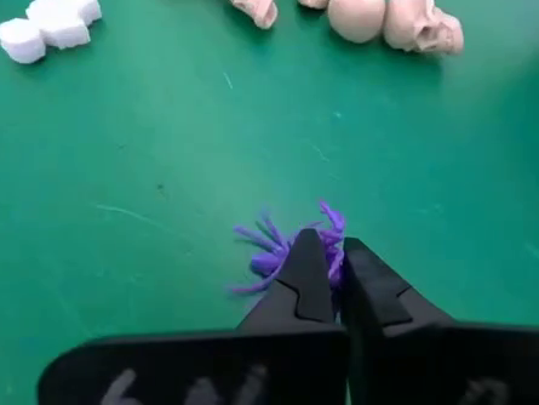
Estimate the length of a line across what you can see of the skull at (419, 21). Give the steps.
Actual size ≈ 2.8 cm
Opposite edges: (385, 21), (458, 21)
Size in pixels = 458 - 385 = 73 px
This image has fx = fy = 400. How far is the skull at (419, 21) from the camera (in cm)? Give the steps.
Depth = focal length × actual size / size in pixels = 400 × 2.8 / 73 = 15.3 cm
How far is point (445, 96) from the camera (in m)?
0.15
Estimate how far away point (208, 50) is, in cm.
14.7
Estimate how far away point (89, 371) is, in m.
0.04
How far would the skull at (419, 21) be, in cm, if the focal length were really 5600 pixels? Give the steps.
Depth = focal length × actual size / size in pixels = 5600 × 2.8 / 73 = 214.8 cm
